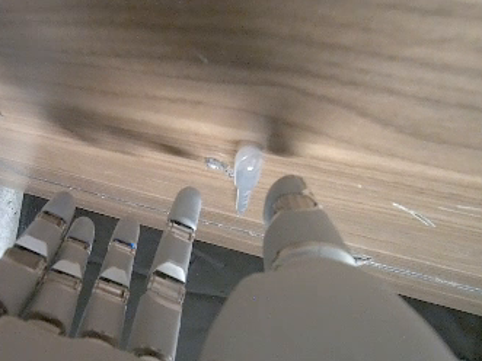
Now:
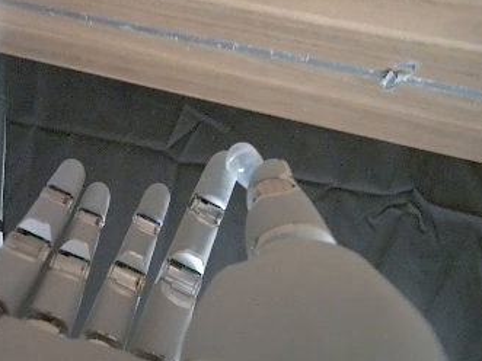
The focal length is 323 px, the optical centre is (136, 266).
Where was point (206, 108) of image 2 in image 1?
[202, 246]
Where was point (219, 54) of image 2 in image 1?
[208, 226]
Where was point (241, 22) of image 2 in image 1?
[222, 218]
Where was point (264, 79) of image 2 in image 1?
[248, 241]
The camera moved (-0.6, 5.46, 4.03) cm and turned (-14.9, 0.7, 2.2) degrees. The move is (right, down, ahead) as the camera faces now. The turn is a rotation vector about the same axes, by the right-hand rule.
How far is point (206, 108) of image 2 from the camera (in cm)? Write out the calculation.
Match in image 1: (202, 246)
Lens distortion: small, but non-square pixels can throw off triangulation
Depth by eye ≈ 58.7 cm
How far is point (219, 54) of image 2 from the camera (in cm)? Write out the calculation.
Match in image 1: (208, 226)
Lens distortion: small, but non-square pixels can throw off triangulation
Depth by eye ≈ 34.7 cm
